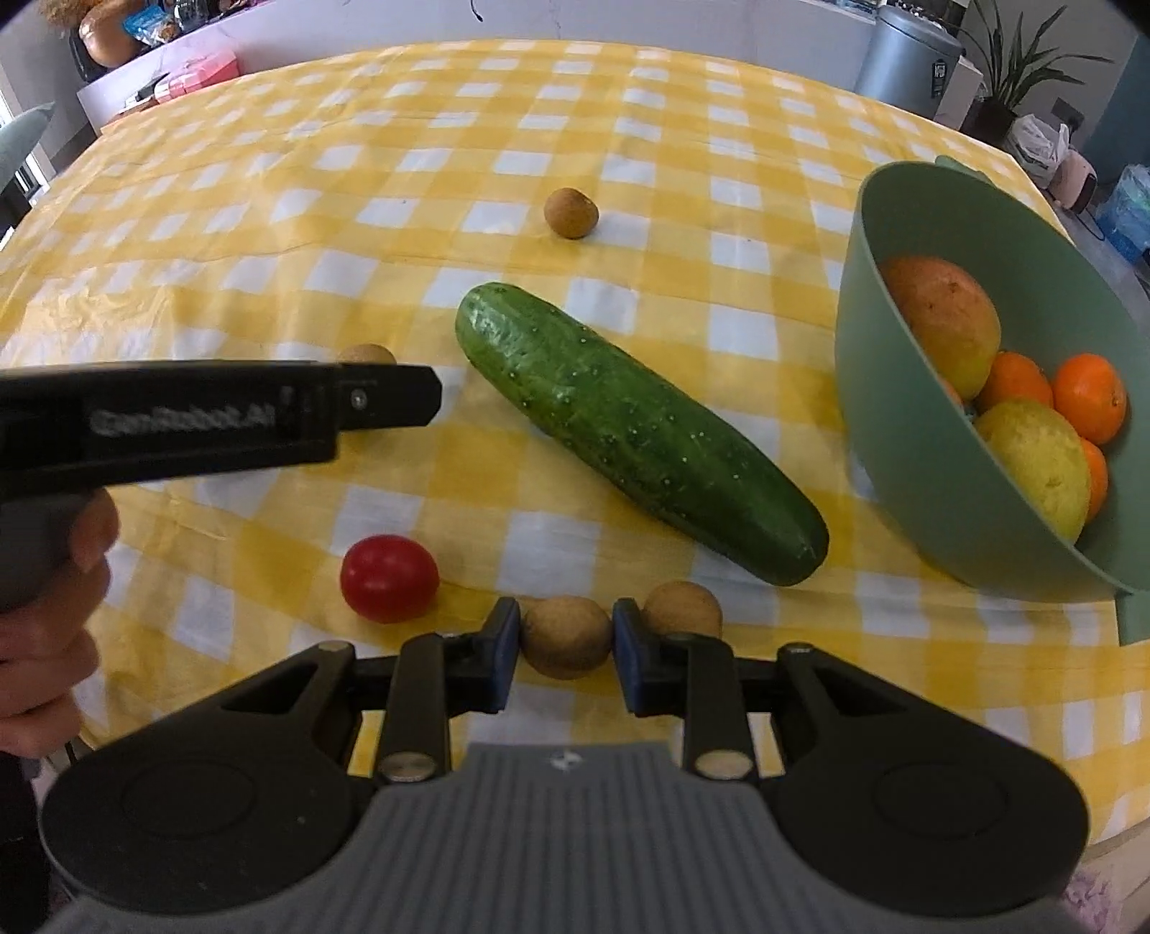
Estimate the distance that separates the orange fruit at column 1015, row 377 and the cucumber at column 660, row 445.
Options: 0.354 m | 0.250 m | 0.501 m | 0.177 m
0.177 m

How wide is the cucumber at column 660, row 445, so I know how far to open the claw?
Options: 0.035 m | 0.063 m | 0.111 m
0.035 m

Along the viewing direction, how far away is the small red tomato at column 389, row 578?
Options: 0.306 m | 0.153 m
0.153 m

